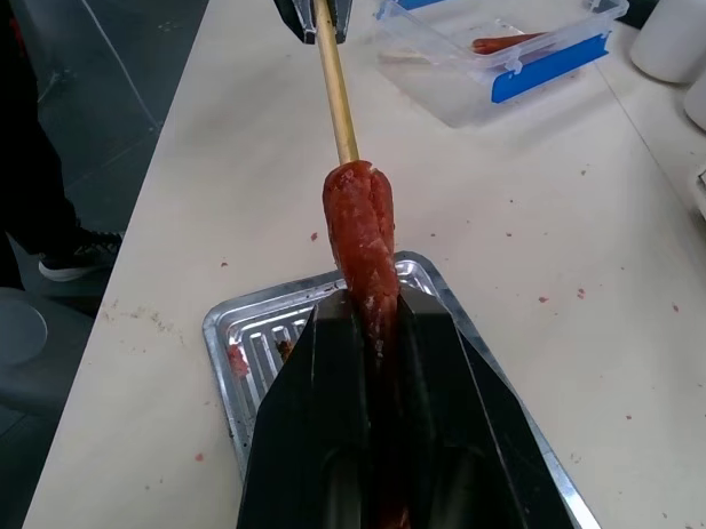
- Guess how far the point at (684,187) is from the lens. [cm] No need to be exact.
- 35 centimeters
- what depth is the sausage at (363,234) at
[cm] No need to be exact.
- 9 centimeters
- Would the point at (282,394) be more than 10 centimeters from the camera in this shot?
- no
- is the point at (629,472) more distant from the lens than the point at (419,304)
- yes
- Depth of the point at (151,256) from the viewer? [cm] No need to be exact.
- 26 centimeters
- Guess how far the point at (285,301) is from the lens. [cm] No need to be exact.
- 25 centimeters
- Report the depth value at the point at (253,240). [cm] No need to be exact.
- 28 centimeters
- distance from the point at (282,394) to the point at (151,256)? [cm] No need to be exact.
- 23 centimeters
